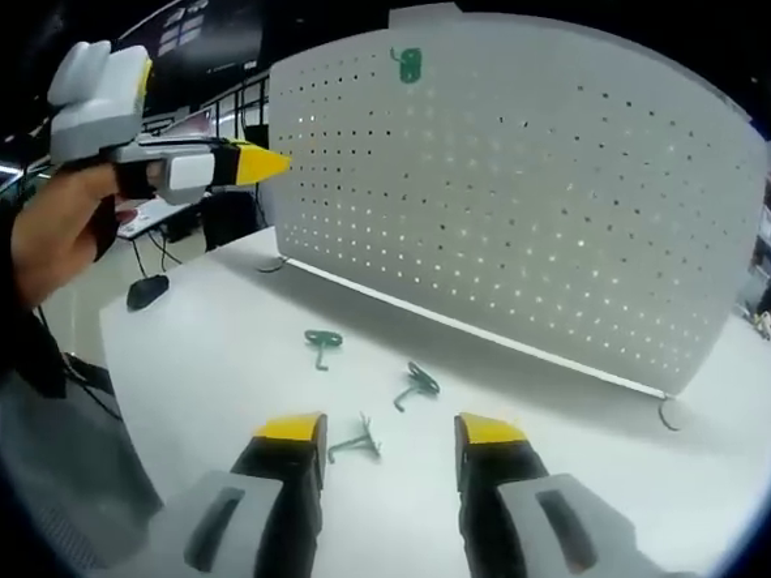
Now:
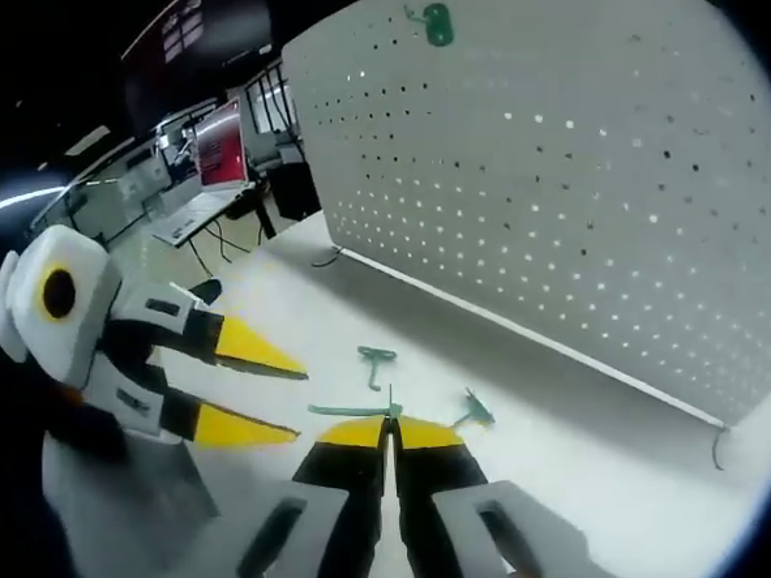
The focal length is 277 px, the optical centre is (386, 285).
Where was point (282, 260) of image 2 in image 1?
[228, 266]
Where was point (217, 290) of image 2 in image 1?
[163, 285]
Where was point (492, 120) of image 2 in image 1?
[439, 142]
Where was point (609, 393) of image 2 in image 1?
[544, 371]
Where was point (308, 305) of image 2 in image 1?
[255, 302]
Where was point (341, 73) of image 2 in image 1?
[320, 95]
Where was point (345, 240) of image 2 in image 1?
[292, 250]
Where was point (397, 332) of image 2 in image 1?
[341, 324]
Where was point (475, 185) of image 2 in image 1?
[419, 194]
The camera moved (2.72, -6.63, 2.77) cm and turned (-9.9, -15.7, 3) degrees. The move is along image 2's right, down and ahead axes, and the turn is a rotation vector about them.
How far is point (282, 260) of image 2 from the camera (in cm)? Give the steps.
Same point in image 1: (228, 266)
Lens distortion: too large to triangulate
Depth by eye ≈ 51.2 cm
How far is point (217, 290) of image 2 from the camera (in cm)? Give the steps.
Same point in image 1: (163, 285)
Lens distortion: too large to triangulate
Depth by eye ≈ 45.6 cm
